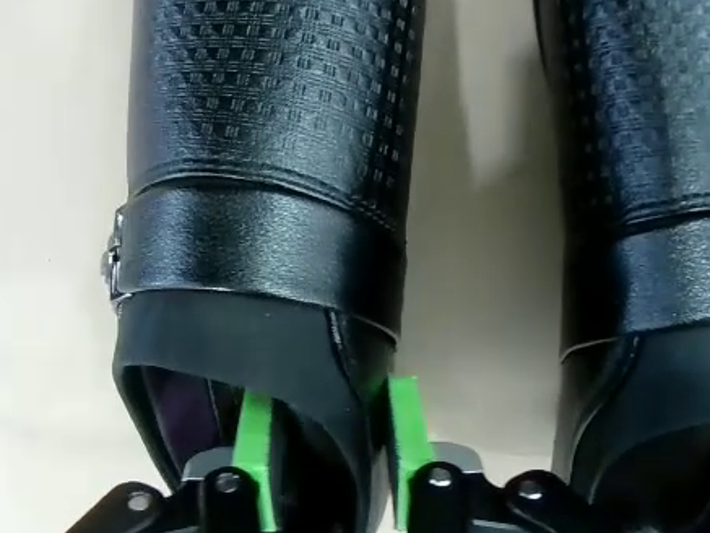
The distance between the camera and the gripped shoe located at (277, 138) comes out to 12.3 centimeters.
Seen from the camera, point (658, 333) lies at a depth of 10.6 centimeters.
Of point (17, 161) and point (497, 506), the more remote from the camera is point (17, 161).
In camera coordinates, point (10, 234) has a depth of 22.8 centimeters.
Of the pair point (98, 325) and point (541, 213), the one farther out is point (98, 325).
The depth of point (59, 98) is 19.5 centimeters.
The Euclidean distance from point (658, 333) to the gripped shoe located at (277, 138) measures 8.9 centimeters.
